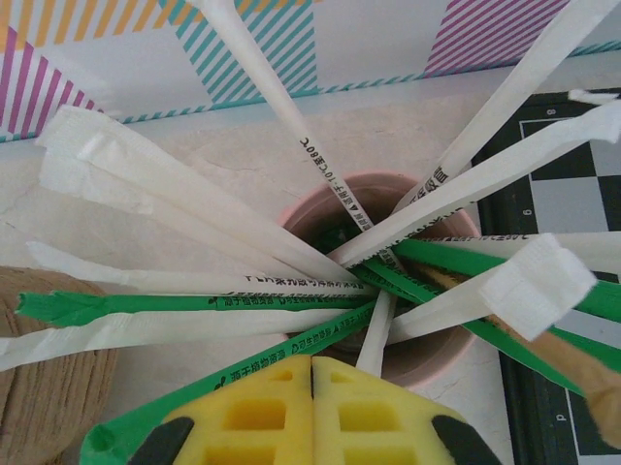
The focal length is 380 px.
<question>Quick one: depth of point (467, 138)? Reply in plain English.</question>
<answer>Maybe 12.7 centimeters.</answer>
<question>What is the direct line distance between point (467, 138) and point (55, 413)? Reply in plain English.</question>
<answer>Roughly 21.9 centimeters in a straight line.</answer>
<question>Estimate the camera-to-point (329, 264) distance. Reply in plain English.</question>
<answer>Looks like 16.8 centimeters.</answer>
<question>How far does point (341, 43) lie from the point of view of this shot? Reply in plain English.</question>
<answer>26.5 centimeters, roughly.</answer>
